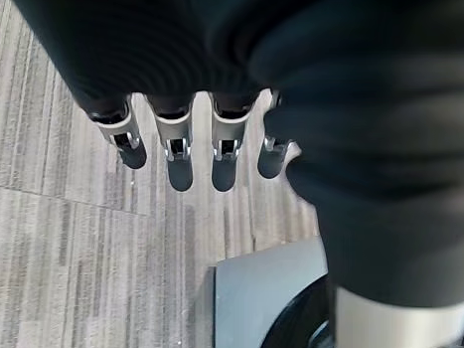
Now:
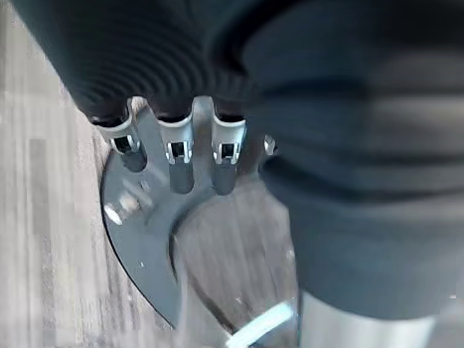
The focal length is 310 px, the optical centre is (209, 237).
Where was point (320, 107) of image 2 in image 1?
on the gripper
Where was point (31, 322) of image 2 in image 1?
[46, 170]
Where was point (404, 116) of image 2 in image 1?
on the gripper
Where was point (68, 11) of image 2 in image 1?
on the gripper
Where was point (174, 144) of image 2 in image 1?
on the gripper
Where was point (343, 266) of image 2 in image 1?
on the gripper
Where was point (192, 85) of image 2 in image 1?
on the gripper
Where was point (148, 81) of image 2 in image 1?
on the gripper
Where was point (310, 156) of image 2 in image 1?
on the gripper
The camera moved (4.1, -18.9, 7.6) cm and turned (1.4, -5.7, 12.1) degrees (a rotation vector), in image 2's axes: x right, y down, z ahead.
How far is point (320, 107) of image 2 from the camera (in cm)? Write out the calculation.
In image 1: it moves with the camera, so can't triangulate
Estimated depth: about 5.8 cm
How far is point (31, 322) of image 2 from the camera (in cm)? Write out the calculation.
In image 1: (46, 170)
Lens distortion: small
With the camera's turn undone = (46, 170) rotated by (-1.4, 5.7, -12.1) degrees = (75, 211)
Parallax in y = 211 - 322 = -111 px
Pixels from centre = 211 - 237 = -26 px
Depth = (focal length * move down - pixels from centre * move ahead) / parallax = (310 * (-18.9) - (-26) * 7.6) / (-111) = (-5859 - (-197.6)) / (-111) = -5661.4 / (-111) = 51.0 cm
